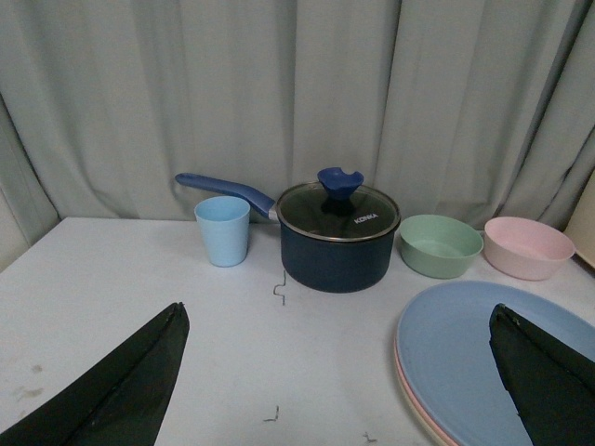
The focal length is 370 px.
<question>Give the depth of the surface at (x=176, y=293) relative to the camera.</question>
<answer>That's 49.8 centimeters.</answer>
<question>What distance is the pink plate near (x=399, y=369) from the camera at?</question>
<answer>The depth is 36.9 centimeters.</answer>
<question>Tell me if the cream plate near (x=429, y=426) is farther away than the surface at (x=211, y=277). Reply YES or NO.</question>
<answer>NO</answer>
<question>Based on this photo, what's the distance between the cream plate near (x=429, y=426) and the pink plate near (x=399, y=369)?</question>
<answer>~5.7 centimeters</answer>
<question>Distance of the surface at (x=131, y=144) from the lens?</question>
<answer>About 55.1 centimeters from the camera.</answer>
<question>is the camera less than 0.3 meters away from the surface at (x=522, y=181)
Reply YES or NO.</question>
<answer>NO</answer>
